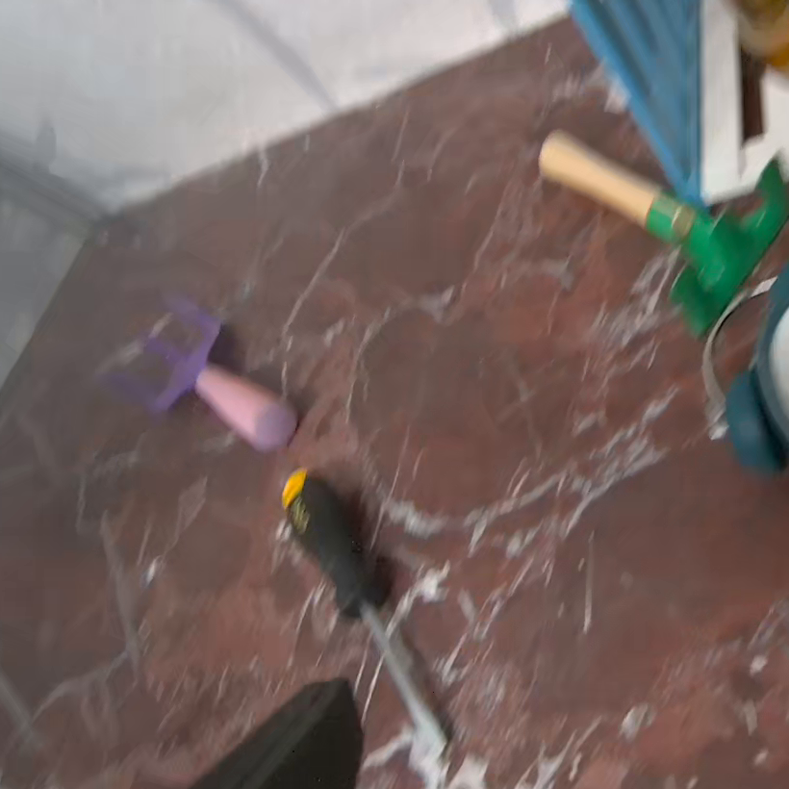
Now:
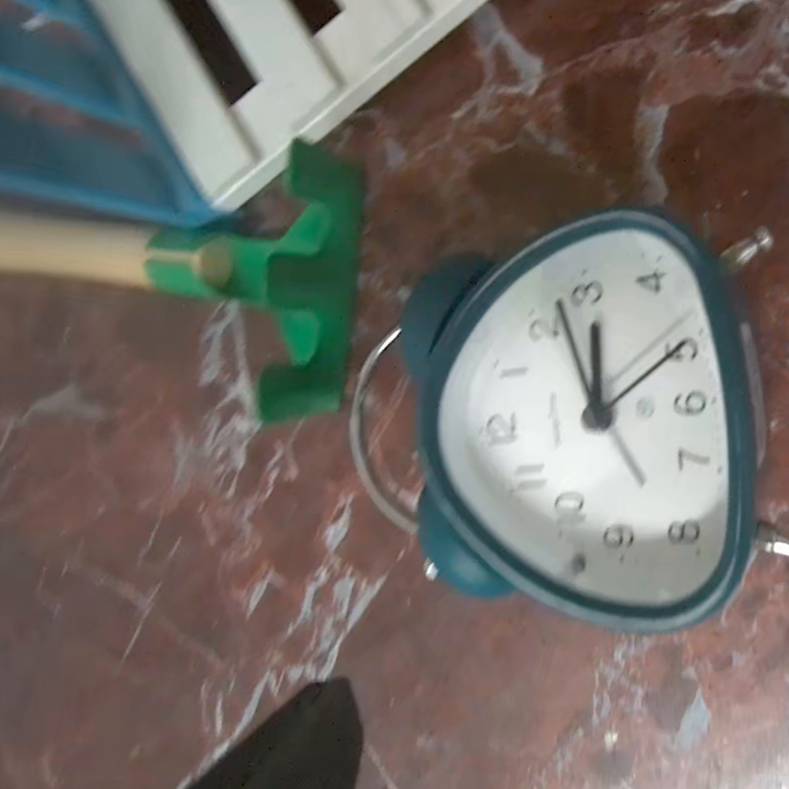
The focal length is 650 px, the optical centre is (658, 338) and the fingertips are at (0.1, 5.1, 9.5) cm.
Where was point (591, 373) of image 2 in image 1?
out of view
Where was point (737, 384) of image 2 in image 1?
out of view
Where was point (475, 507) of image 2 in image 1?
[777, 387]
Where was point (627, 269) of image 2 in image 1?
out of view
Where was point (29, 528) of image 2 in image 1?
[497, 327]
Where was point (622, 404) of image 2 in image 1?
out of view
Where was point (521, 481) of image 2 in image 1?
out of view
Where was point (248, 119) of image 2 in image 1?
[748, 155]
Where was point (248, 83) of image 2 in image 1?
[758, 133]
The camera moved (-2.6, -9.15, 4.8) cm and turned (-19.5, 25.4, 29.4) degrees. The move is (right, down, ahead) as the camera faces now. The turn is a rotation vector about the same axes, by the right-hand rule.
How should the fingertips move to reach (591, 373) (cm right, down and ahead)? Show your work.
Match in image 1: out of view, so can't triangulate
Depth ≈ 15.2 cm
Right of the camera = (x - centre x) × depth / focal length = (591 - 658) × 15.2 / 650 = -1.6 cm
Down from the camera = (y - centre y) × depth / focal length = (373 - 338) × 15.2 / 650 = 0.8 cm
Offset = (right, down, depth) - fingertips = (-1.6, 0.8, 15.2) - (0.1, 5.1, 9.5) = (-1.7, -4.3, 5.7) cm
If I closed now, would that point be between the fingertips? no
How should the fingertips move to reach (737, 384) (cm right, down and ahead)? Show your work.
Match in image 1: out of view, so can't triangulate
Depth ≈ 13.9 cm
Right of the camera = (x - centre x) × depth / focal length = (737 - 658) × 13.9 / 650 = 1.7 cm
Down from the camera = (y - centre y) × depth / focal length = (384 - 338) × 13.9 / 650 = 1.0 cm
Offset = (right, down, depth) - fingertips = (1.7, 1.0, 13.9) - (0.1, 5.1, 9.5) = (1.6, -4.1, 4.4) cm
If I closed now, would that point be between the fingertips? no
